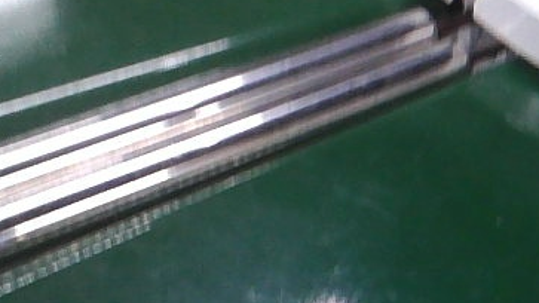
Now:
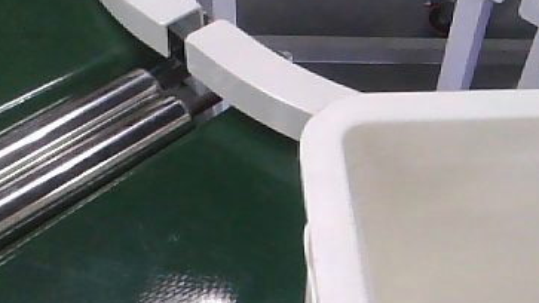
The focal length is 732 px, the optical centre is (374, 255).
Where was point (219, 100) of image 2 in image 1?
[502, 49]
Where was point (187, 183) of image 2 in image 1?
[465, 127]
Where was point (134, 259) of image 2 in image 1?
[406, 194]
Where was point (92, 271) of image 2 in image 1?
[361, 199]
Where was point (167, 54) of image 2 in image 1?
out of view
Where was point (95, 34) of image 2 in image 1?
out of view
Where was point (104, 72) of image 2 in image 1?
[379, 9]
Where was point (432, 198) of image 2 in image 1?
out of view
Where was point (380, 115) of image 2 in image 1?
out of view
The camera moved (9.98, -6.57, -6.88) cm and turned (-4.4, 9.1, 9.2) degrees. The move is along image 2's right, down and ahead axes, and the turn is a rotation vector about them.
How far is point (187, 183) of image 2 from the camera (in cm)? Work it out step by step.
Match in image 1: (465, 127)
Lens distortion: small
With the camera's turn undone = (465, 127) rotated by (4.4, -9.1, -9.2) degrees = (323, 65)
Shift in x = 323 - 187 = 136 px
Pixels from centre = 323 - 374 = -51 px
Depth = (focal length * move right - pixels from centre * move ahead) / shift = (732 * 9.98 - (-51) * (-6.88)) / 136 = (7305.36 - 350.88) / 136 = 6954.48 / 136 = 51.1 cm
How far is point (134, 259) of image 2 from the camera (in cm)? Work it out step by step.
Match in image 1: (406, 194)
Lens distortion: small
With the camera's turn undone = (406, 194) rotated by (4.4, -9.1, -9.2) degrees = (275, 141)
Shift in x = 275 - 134 = 141 px
Pixels from centre = 275 - 374 = -99 px
Depth = (focal length * move right - pixels from centre * move ahead) / shift = (732 * 9.98 - (-99) * (-6.88)) / 141 = (7305.36 - 681.12) / 141 = 6624.24 / 141 = 47.0 cm
